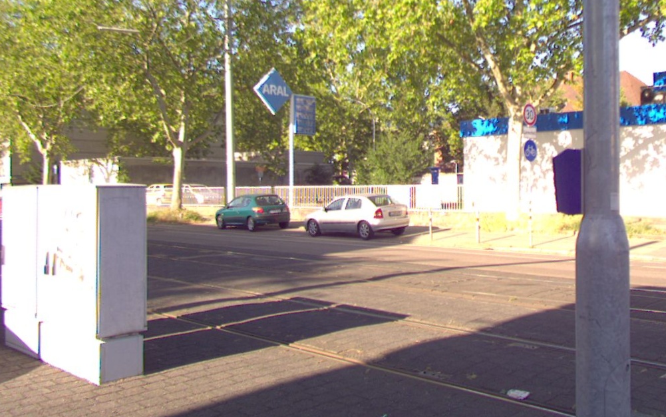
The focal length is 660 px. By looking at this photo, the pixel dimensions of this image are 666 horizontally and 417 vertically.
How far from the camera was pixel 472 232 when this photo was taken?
2142cm

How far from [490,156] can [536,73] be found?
26.3 feet

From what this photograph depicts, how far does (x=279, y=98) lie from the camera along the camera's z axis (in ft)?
103

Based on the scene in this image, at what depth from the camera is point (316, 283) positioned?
9.91m

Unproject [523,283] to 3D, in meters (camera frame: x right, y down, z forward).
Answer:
(2.79, 1.06, 9.44)

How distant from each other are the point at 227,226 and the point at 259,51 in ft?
38.3

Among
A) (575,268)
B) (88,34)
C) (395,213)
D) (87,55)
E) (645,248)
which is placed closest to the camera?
(575,268)

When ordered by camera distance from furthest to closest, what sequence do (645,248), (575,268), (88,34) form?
1. (88,34)
2. (645,248)
3. (575,268)

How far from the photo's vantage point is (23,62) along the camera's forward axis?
1580 inches

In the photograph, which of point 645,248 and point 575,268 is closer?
point 575,268

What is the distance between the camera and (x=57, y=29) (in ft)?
94.4

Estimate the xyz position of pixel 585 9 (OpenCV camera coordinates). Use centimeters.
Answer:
(71, -54, 177)

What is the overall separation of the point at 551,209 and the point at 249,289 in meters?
18.6

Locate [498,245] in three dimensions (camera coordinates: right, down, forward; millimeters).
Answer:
(4618, 1010, 18127)

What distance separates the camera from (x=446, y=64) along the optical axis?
24.1 m

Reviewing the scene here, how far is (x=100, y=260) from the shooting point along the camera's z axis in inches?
195

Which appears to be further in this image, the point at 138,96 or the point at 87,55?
the point at 138,96

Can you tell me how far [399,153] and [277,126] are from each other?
24709mm

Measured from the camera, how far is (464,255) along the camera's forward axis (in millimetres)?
15300

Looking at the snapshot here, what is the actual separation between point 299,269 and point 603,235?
1035 cm

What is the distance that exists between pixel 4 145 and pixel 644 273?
54.3 metres

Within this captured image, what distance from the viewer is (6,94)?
47406 millimetres

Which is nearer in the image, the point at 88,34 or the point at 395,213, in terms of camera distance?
the point at 395,213
